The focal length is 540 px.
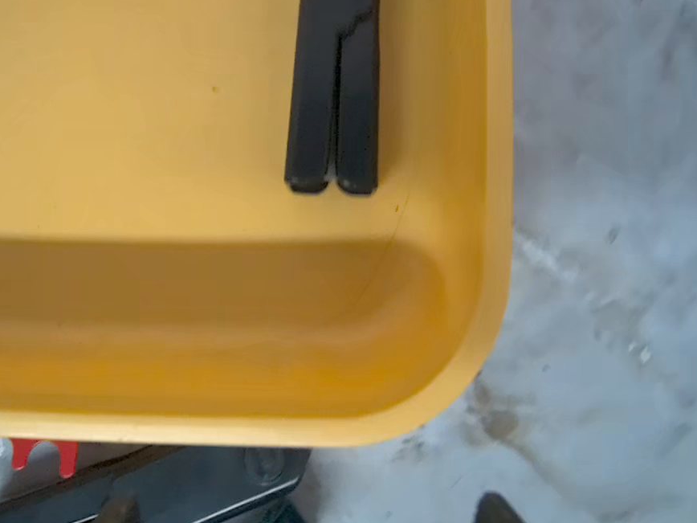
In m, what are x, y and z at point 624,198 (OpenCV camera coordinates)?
(0.116, -0.026, 0.238)

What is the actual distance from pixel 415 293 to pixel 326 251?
0.04 metres

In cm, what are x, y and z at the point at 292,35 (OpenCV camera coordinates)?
(-2.6, -9.7, 23.9)

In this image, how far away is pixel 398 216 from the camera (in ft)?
0.78

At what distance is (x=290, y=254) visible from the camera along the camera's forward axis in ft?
0.78

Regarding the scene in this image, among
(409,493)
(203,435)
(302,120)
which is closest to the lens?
(203,435)

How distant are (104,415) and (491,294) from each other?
0.12 meters

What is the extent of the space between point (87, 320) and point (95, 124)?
8.3cm

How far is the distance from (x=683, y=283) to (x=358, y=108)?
0.496 ft

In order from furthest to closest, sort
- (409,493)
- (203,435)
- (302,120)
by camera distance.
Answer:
(409,493) → (302,120) → (203,435)

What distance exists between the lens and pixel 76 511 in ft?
0.70

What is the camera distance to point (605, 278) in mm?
237

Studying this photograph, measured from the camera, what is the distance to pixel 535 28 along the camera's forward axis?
242 mm

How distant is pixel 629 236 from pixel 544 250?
35mm

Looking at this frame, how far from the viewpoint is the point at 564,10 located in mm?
242

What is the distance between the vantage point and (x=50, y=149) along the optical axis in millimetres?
237

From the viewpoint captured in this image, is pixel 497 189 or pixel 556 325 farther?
pixel 556 325

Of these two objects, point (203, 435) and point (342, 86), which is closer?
point (203, 435)

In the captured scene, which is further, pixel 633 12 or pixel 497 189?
pixel 633 12

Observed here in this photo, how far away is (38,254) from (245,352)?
0.344ft

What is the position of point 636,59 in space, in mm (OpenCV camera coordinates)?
(125, -83, 241)

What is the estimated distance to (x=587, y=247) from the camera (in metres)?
0.24

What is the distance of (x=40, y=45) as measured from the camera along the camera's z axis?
0.24 m
